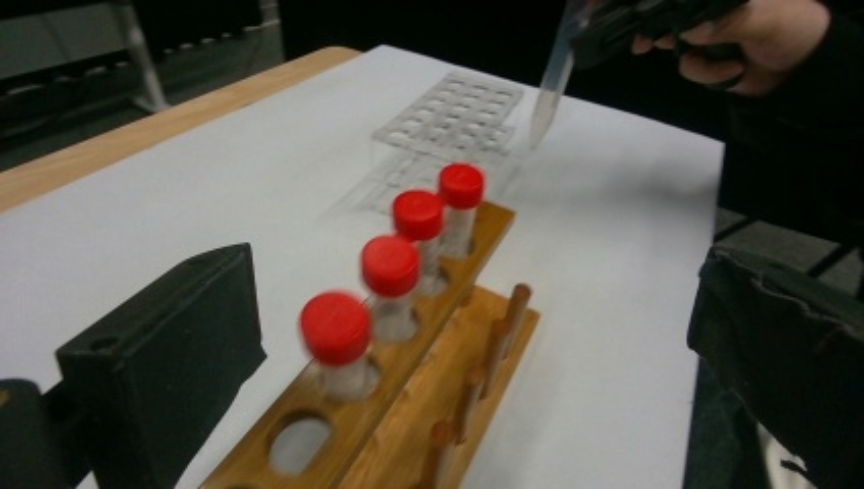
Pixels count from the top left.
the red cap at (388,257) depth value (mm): 151
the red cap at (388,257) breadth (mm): 19
